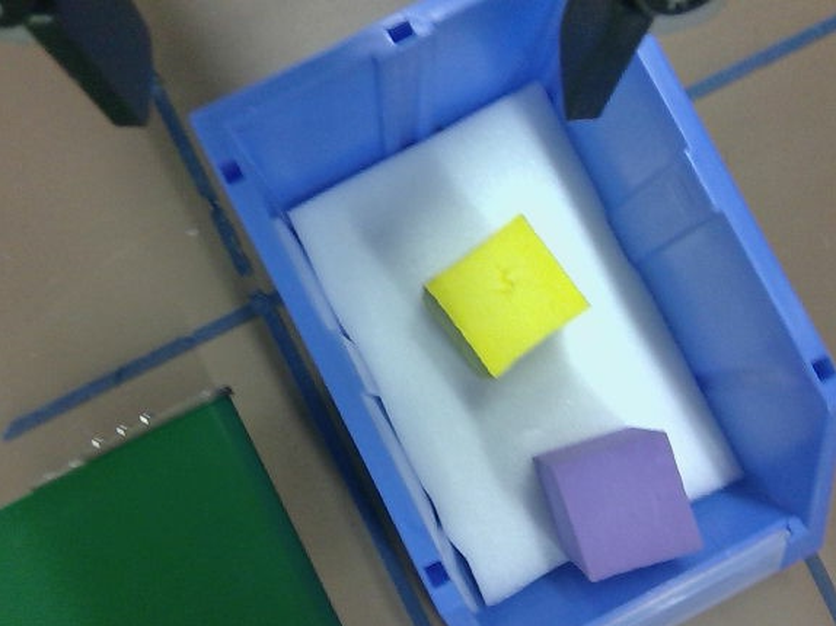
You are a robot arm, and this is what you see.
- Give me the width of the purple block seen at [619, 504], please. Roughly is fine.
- I'd say 70 millimetres.
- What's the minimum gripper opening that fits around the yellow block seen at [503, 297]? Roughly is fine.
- About 63 millimetres, judging by the image.
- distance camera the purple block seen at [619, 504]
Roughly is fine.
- Looks like 349 millimetres.
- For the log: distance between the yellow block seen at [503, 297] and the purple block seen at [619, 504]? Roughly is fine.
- I get 123 millimetres.
